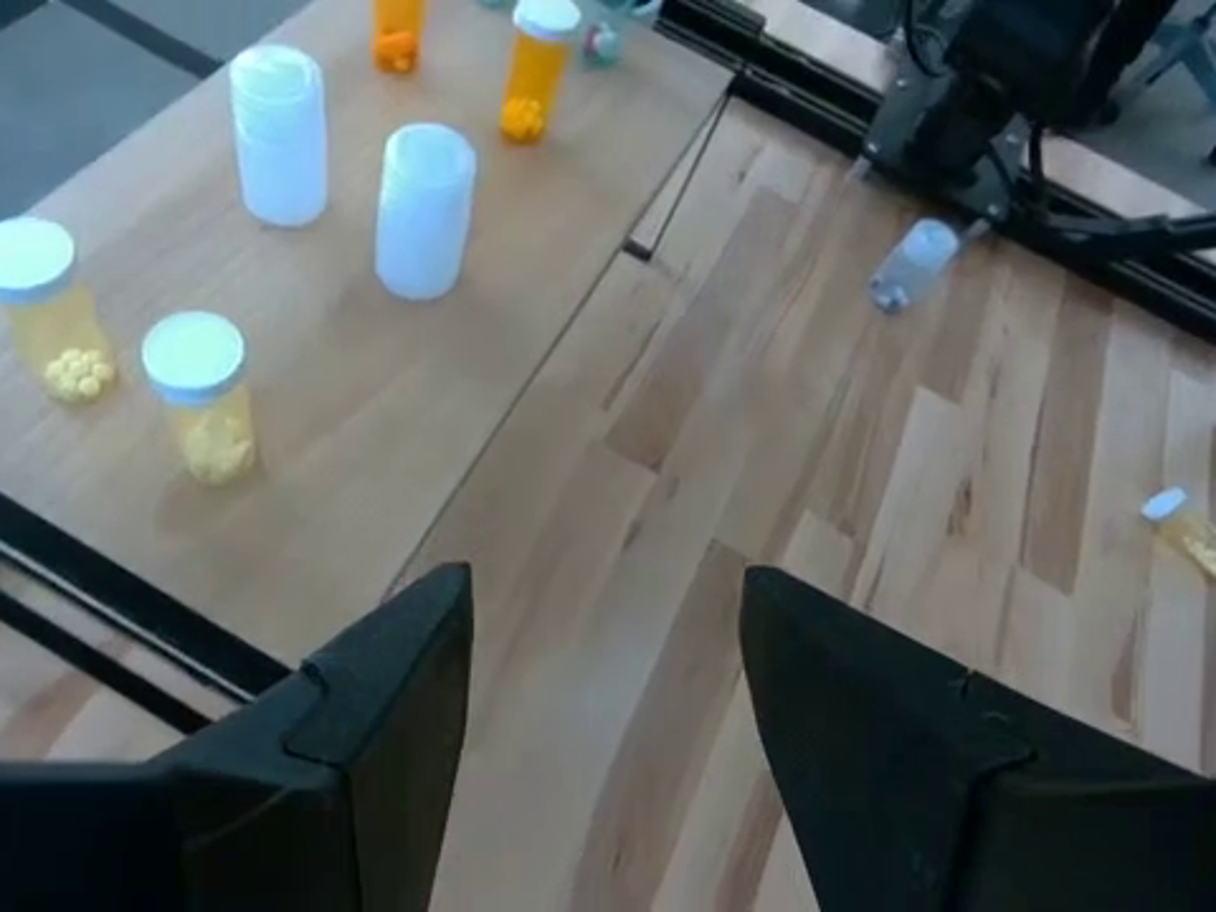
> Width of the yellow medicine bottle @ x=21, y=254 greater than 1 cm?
Yes
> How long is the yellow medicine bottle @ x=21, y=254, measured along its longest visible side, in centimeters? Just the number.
6.3
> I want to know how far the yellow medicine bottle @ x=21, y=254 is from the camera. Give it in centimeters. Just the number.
22.9
